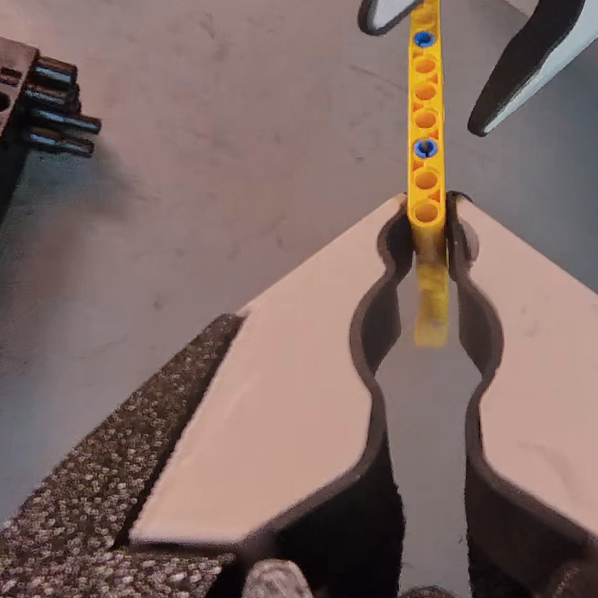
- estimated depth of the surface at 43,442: 16.8 centimetres
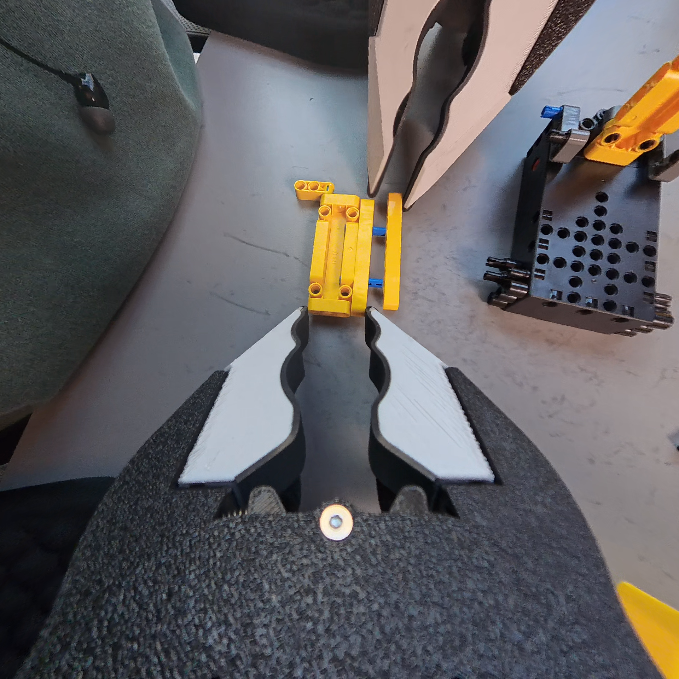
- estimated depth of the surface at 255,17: 18.8 centimetres
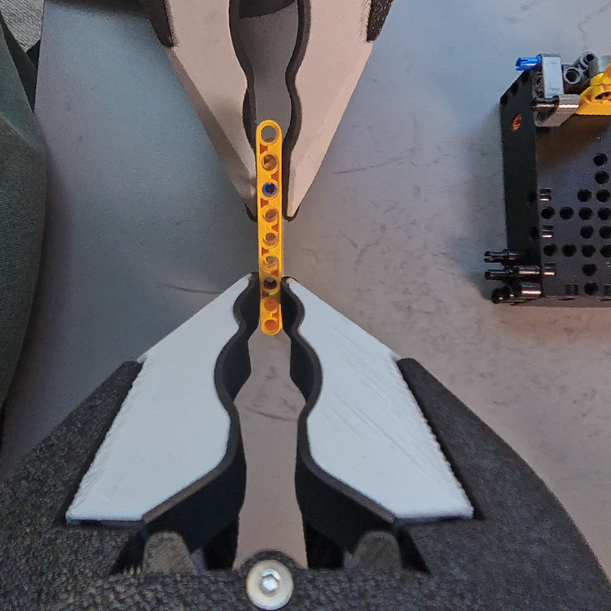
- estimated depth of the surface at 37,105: 19.4 centimetres
